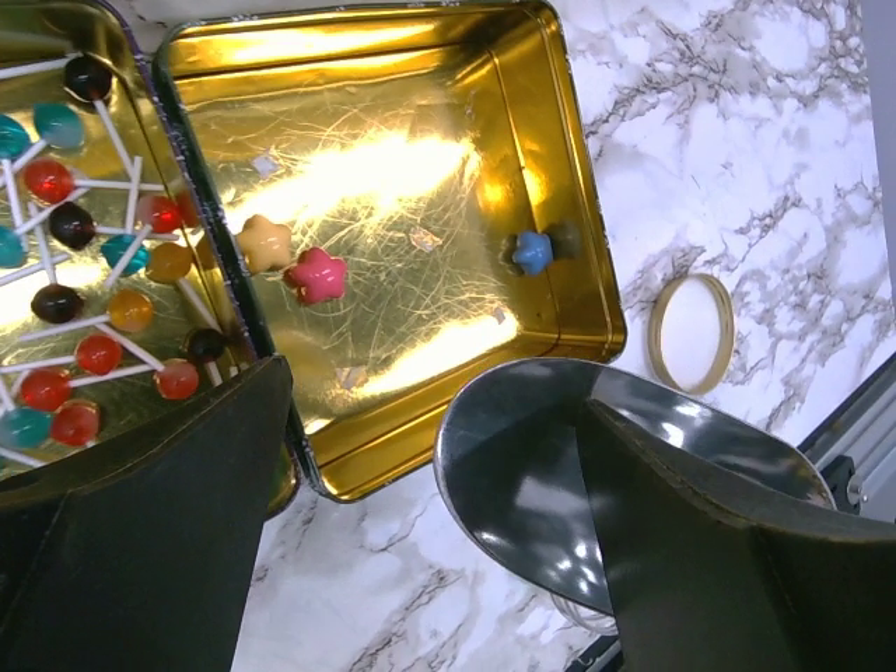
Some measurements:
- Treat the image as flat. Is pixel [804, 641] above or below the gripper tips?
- Below.
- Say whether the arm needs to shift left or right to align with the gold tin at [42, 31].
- Left.
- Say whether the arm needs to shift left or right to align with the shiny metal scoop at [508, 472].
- Right.
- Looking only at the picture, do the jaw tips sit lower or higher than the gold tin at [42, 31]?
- Lower.
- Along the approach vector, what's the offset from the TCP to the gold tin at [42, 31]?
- 4.3 in.
